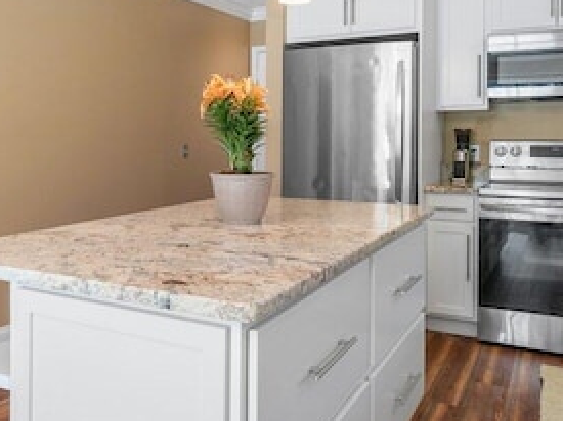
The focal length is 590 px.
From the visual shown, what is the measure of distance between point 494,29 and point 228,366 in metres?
3.11

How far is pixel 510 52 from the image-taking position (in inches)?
137

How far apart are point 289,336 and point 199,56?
3.73 metres

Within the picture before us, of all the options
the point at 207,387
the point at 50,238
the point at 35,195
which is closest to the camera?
the point at 207,387

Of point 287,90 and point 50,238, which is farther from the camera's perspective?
point 287,90

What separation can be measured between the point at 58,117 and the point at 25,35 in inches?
20.2

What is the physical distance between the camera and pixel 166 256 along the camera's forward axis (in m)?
1.42

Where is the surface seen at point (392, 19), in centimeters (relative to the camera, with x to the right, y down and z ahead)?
(66, -116, 348)

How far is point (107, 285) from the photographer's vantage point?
1.15 meters

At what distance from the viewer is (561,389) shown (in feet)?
9.74

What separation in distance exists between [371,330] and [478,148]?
246 centimetres

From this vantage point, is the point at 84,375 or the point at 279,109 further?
the point at 279,109

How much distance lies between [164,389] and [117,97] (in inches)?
118

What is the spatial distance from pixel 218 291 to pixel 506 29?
10.1 feet

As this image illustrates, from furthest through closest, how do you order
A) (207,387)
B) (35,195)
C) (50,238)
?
(35,195)
(50,238)
(207,387)

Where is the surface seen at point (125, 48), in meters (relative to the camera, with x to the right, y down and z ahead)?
(-1.07, -1.12, 3.87)

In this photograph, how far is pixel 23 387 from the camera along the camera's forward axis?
4.59 ft

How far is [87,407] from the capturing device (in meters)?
1.31

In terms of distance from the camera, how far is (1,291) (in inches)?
128

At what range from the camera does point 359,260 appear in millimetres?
1632

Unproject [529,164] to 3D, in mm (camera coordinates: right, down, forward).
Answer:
(1542, -305, 3765)

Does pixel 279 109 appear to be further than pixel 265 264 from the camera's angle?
Yes

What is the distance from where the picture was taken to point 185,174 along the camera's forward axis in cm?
461
